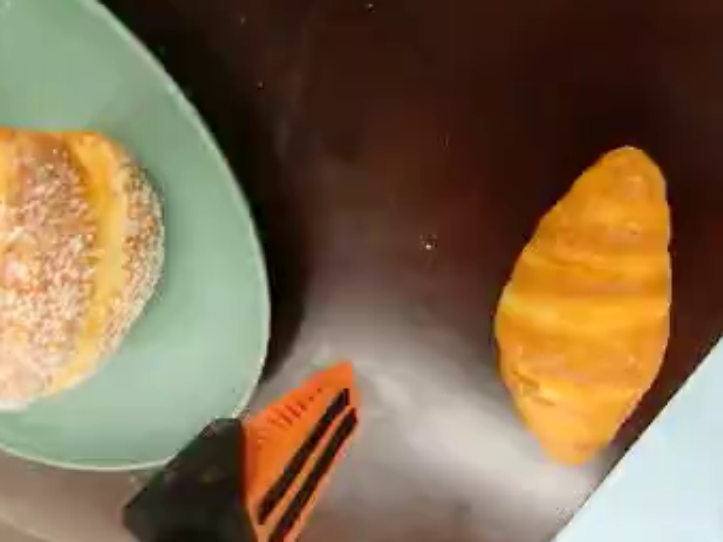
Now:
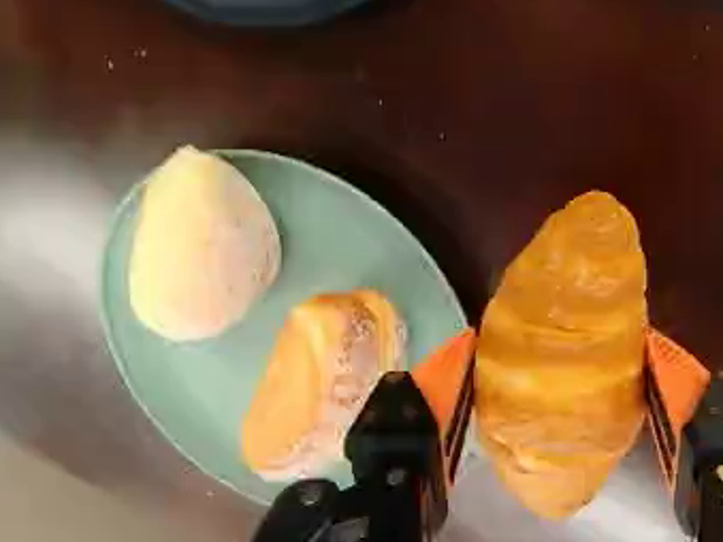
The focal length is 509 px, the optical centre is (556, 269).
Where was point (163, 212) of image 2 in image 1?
out of view
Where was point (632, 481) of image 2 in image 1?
[486, 414]
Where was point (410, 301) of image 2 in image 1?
[160, 157]
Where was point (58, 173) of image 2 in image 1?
out of view
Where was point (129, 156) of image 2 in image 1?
out of view
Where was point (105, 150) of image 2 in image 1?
out of view
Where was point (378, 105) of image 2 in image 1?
out of view
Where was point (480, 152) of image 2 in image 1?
out of view
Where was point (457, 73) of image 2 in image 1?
out of view
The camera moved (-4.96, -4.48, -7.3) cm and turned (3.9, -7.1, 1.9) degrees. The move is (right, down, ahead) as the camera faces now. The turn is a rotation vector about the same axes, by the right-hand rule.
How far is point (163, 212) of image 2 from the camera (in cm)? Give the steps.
Match in image 1: out of view, so can't triangulate
Estimated depth ≈ 25.3 cm
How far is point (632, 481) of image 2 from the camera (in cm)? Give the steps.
Match in image 1: (486, 414)
Lens distortion: small
Corrected for the turn = (486, 414) rotated by (-3.9, 7.1, -1.9) degrees = (554, 452)
Disparity in x = 554 - 632 = -78 px
Pixels from centre = 554 - 556 = -2 px
Depth = (focal length · move right - pixels from centre · move ahead) / disparity = (509 · (-4.96) - (-2) · (-7.3)) / (-78) = (-2524.64 - 14.6) / (-78) = -2539.24 / (-78) = 32.6 cm
